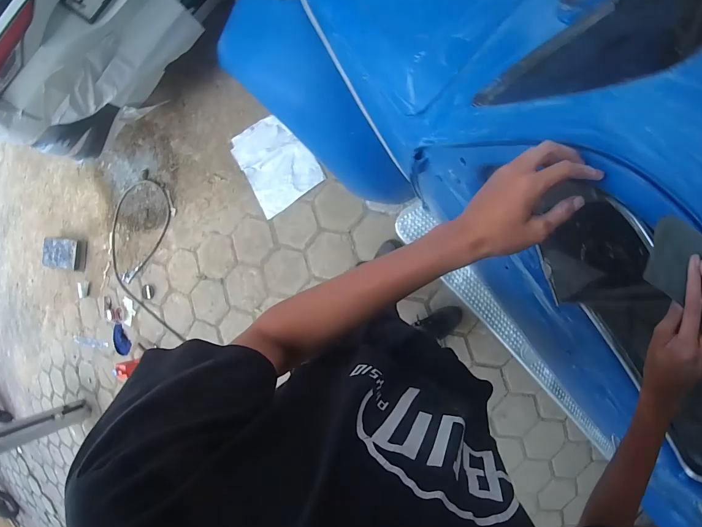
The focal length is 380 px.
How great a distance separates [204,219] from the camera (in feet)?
5.33

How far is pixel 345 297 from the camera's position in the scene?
35.7 centimetres

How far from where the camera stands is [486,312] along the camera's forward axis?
1.19m

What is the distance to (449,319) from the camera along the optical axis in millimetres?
1391

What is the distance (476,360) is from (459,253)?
122.4 cm

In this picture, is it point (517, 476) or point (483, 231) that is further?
point (517, 476)

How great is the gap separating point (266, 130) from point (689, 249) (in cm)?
161.1

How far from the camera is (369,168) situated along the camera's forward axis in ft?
3.23

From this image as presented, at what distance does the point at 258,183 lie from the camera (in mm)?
1588

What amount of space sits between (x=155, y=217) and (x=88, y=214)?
0.51m

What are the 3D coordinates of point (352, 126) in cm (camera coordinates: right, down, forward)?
(-0.1, -34.2, 89.8)

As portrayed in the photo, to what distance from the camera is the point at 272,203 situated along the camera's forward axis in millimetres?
1572

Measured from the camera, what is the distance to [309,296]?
0.36 metres

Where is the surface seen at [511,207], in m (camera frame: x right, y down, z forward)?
(0.139, -0.049, 0.304)

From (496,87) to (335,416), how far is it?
52.8cm

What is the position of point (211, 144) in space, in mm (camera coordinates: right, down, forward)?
(-674, -558, 1647)

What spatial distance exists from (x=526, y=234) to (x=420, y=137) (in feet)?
1.33

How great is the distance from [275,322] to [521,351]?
107.2cm

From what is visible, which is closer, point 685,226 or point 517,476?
point 685,226

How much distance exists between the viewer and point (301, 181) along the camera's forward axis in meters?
1.53
